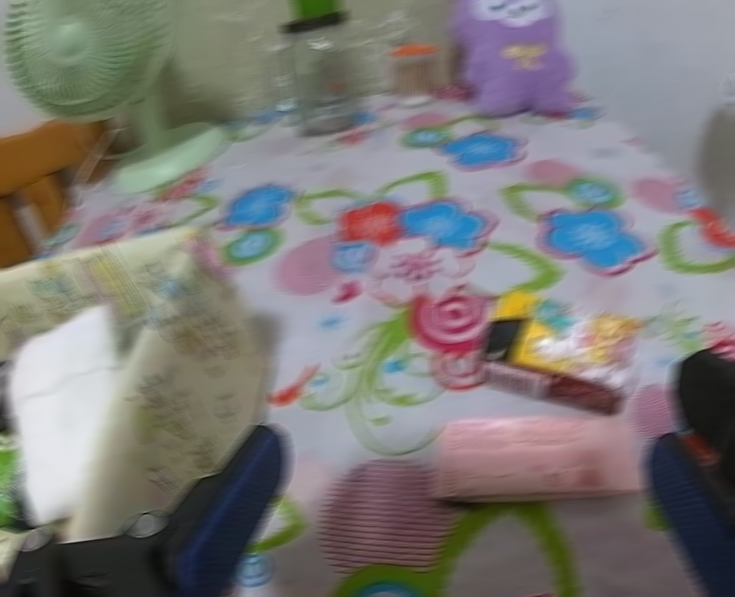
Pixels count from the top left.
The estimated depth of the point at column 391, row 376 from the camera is 240 mm.
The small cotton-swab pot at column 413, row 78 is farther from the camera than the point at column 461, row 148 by 97 mm.
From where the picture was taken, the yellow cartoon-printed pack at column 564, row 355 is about 201 mm away.
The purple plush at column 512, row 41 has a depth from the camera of 449 mm.
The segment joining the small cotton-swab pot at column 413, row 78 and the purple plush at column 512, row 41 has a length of 134 mm.
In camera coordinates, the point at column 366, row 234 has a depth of 343 mm.
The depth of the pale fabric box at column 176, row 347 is 161 mm.
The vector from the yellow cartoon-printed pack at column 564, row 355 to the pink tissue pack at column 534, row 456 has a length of 52 mm.
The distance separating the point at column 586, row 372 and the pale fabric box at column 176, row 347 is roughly 174 mm.
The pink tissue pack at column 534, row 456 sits 179 mm from the camera.
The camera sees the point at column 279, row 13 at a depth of 540 mm.
